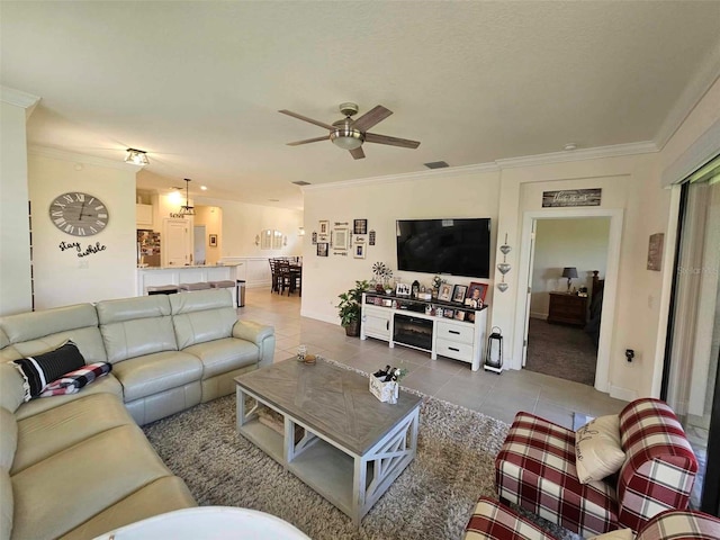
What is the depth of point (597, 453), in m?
1.522
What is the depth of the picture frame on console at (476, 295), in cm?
412.7
